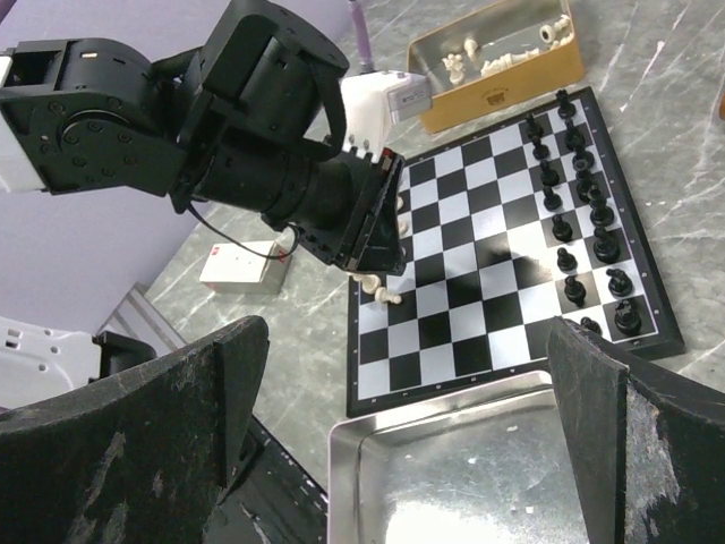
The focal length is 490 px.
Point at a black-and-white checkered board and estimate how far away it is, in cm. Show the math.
Pixel: (441, 342)
Edges: (349, 321), (638, 218)
Size in the image = √((638 - 349)² + (321 - 218)²) = 307 px
Physical size ≈ 28.1 cm
Distance = focal length × physical size / size in the image = 490 × 28.1 / 307 = 44.9 cm
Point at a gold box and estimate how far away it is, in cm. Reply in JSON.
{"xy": [504, 27], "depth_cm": 59.9}
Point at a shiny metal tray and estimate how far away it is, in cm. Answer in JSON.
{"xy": [450, 470], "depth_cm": 39.1}
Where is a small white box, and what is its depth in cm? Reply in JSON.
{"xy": [237, 271], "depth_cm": 58.2}
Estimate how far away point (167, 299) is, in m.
0.680
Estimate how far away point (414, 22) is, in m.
0.718
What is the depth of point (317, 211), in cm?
35.2
